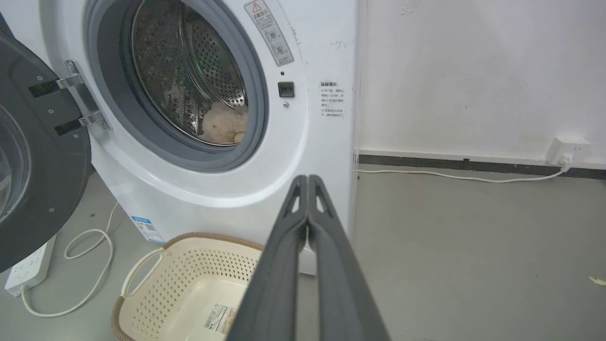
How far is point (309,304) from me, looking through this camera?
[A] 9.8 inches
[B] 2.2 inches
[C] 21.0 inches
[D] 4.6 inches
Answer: [C]
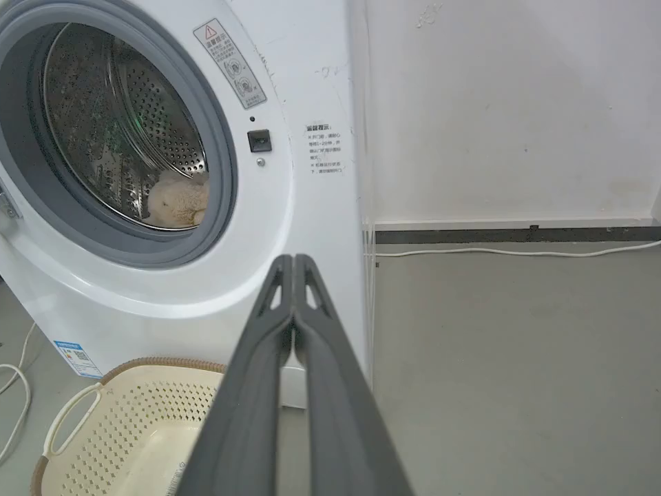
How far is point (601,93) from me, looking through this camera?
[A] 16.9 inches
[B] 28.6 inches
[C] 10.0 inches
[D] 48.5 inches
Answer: [B]
